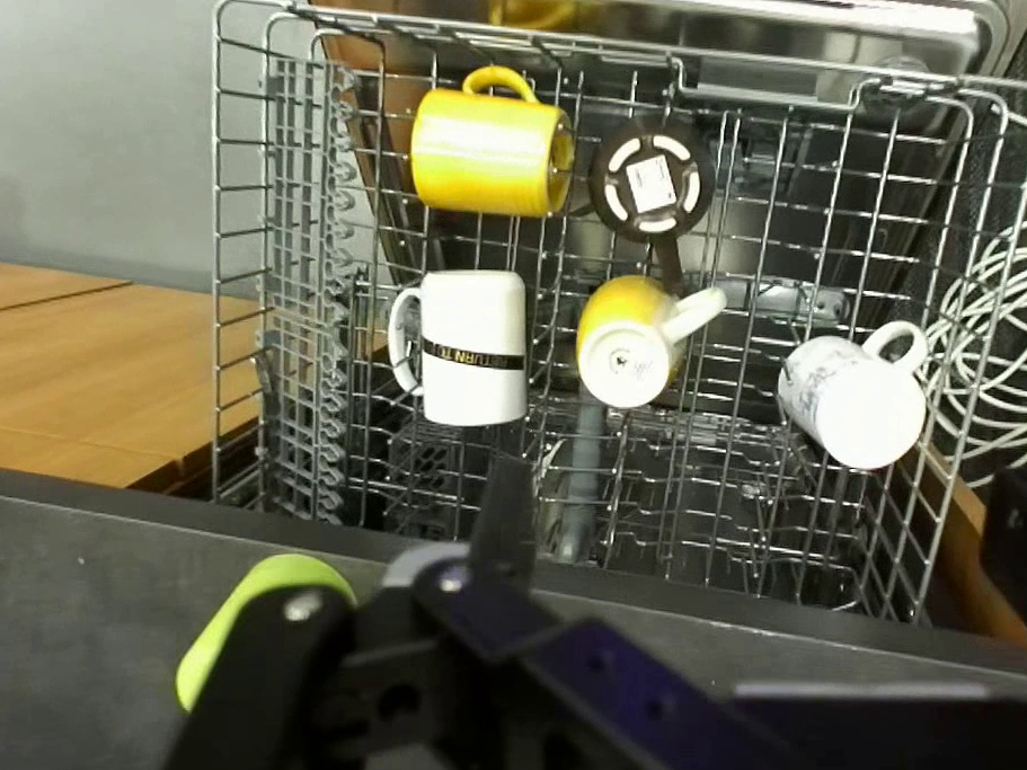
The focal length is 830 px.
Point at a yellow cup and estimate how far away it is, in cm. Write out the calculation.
Pixel: (490, 148)
Opposite edges: (412, 132), (573, 147)
Apparent size = √((573 - 412)² + (147 - 132)²) = 162 px
Actual size ≈ 11.7 cm
Distance = focal length · actual size / apparent size = 830 · 11.7 / 162 = 59.9 cm
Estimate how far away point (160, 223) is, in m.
1.36
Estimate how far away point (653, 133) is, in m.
0.55
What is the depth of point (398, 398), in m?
0.74
